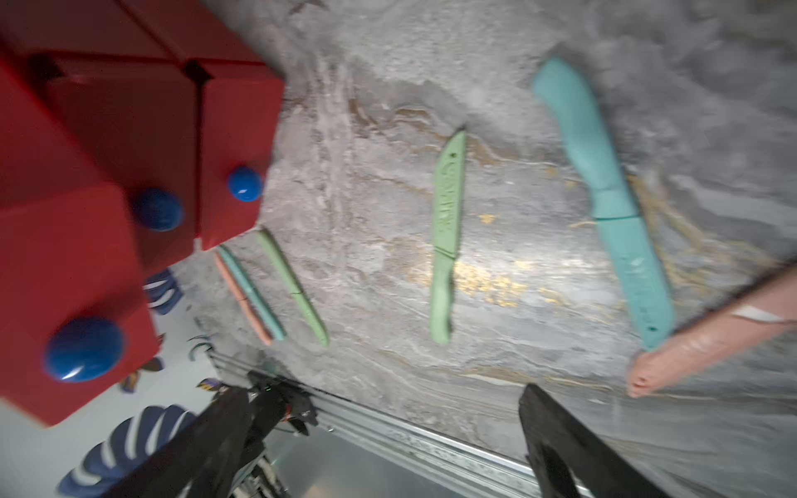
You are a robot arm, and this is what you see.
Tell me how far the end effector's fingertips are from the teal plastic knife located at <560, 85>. About 164 mm from the teal plastic knife located at <560, 85>.
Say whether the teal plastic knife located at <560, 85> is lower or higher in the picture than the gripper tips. In the picture, the teal plastic knife located at <560, 85> appears higher than the gripper tips.
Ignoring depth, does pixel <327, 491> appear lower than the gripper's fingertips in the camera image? Yes.
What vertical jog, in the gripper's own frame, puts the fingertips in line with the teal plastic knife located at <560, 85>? In gripper coordinates, the vertical correction needed to align with the teal plastic knife located at <560, 85> is 92 mm up.
